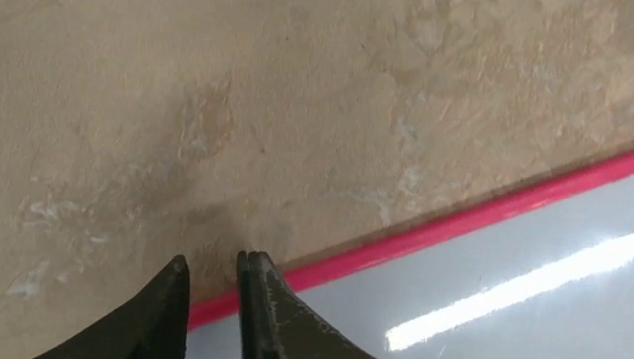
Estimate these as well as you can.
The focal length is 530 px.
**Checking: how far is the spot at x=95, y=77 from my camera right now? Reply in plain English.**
The estimated depth of the spot at x=95, y=77 from the camera is 145 millimeters.

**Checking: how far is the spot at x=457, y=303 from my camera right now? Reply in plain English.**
The estimated depth of the spot at x=457, y=303 from the camera is 167 millimeters.

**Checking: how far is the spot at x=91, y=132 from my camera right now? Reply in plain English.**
The estimated depth of the spot at x=91, y=132 from the camera is 147 millimeters.

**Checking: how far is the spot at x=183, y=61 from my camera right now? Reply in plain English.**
The estimated depth of the spot at x=183, y=61 from the camera is 148 millimeters.

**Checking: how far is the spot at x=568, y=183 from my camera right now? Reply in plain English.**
The estimated depth of the spot at x=568, y=183 from the camera is 169 millimeters.

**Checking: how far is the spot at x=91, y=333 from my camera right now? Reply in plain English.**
The estimated depth of the spot at x=91, y=333 from the camera is 86 millimeters.

